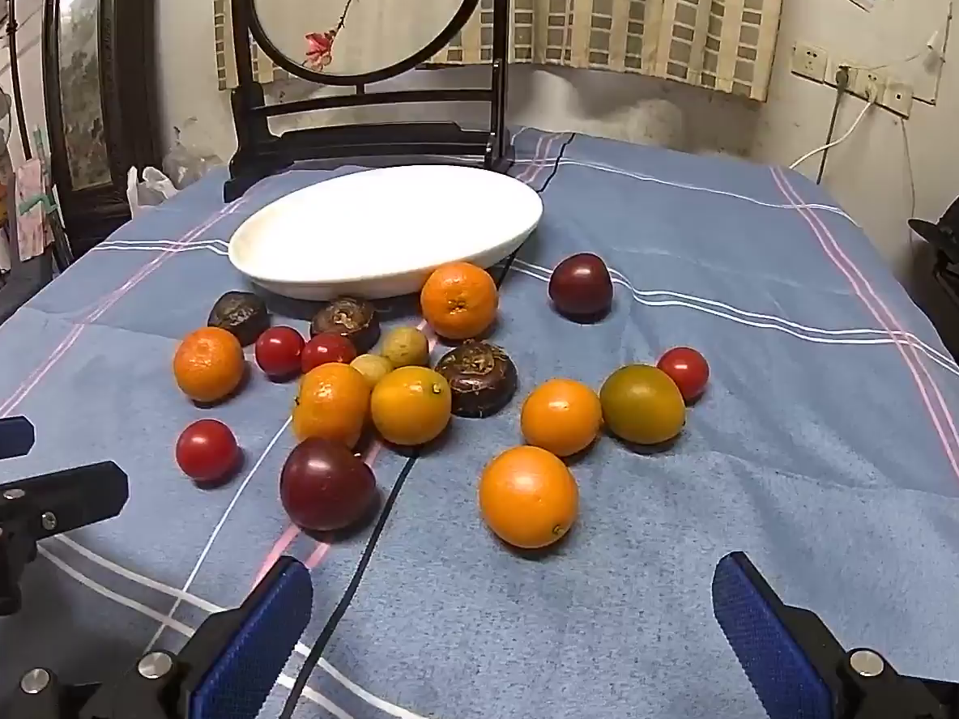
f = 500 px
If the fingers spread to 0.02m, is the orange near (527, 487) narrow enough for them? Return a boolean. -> False
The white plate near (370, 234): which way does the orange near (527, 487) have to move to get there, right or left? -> Left
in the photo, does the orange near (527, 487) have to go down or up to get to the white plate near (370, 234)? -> Up
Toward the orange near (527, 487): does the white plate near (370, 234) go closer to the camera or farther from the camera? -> Closer
